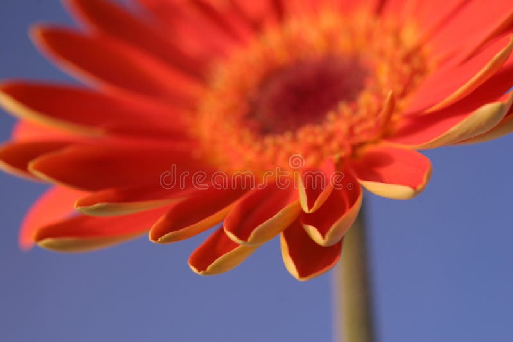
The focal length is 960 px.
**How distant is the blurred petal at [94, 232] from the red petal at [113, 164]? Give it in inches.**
0.8 in

